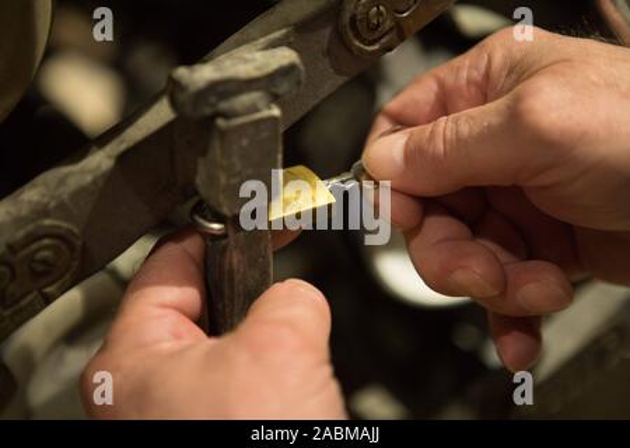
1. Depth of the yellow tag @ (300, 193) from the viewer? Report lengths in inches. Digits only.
18.6
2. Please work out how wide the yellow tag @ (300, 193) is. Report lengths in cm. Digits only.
2.4
